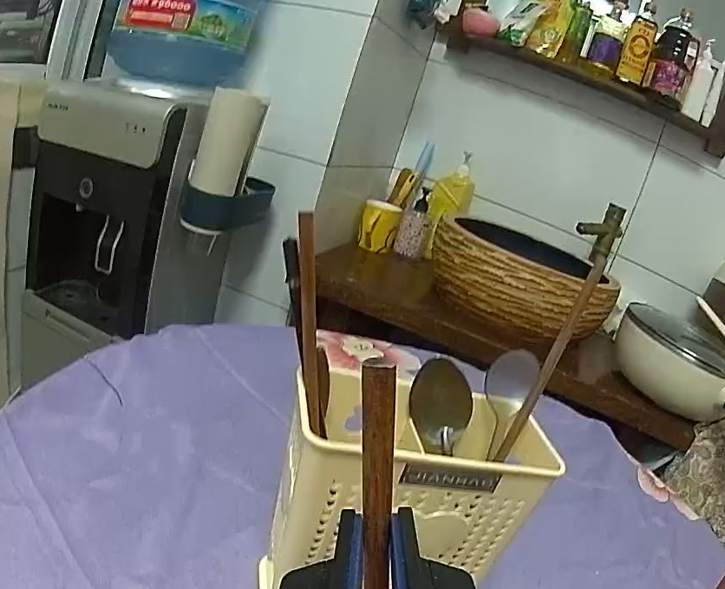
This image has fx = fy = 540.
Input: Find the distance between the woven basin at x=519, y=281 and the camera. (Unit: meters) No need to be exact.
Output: 0.86
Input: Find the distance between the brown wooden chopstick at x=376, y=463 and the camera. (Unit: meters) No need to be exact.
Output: 0.11
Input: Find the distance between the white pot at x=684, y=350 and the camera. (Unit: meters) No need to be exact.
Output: 0.77
